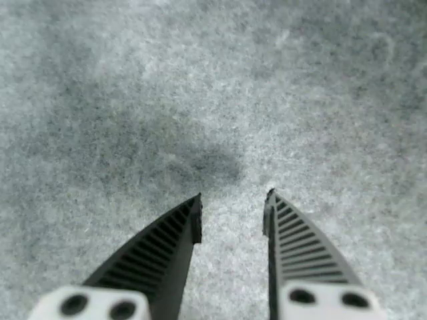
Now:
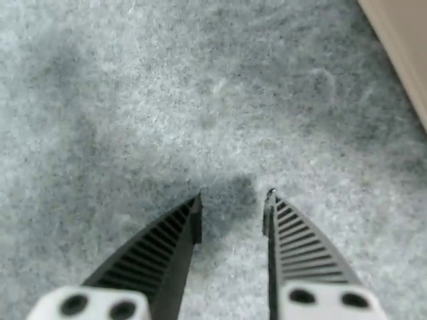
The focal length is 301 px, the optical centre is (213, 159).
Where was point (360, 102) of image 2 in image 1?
[413, 72]
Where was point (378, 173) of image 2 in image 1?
[416, 141]
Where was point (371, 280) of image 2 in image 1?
[389, 234]
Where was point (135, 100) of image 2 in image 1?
[188, 41]
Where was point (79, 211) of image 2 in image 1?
[123, 146]
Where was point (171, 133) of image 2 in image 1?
[222, 81]
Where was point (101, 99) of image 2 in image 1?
[152, 35]
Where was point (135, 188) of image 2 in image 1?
[181, 130]
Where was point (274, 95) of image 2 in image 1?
[331, 53]
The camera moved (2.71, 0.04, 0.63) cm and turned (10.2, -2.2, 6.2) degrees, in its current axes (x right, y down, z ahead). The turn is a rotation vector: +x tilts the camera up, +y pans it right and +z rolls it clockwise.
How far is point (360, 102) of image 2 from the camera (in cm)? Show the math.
Same point in image 1: (413, 72)
Lens distortion: small
Without the rotation = (413, 72) rotated by (-10.2, 2.2, -6.2) degrees = (414, 105)
Disparity in x = 414 - 360 = 54 px
Pixels from centre = 414 - 213 = 201 px
Depth = (focal length * move right - pixels from centre * move ahead) / disparity = (301 * 2.71 - 201 * 0.63) / 54 = (815.71 - 126.63) / 54 = 689.08 / 54 = 12.8 cm
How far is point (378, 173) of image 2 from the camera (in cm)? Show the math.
Same point in image 1: (416, 141)
Lens distortion: small
Without the rotation = (416, 141) rotated by (-10.2, 2.2, -6.2) degrees = (433, 172)
Disparity in x = 433 - 378 = 55 px
Pixels from centre = 433 - 213 = 220 px
Depth = (focal length * move right - pixels from centre * move ahead) / disparity = (301 * 2.71 - 220 * 0.63) / 55 = (815.71 - 138.6) / 55 = 677.11 / 55 = 12.3 cm
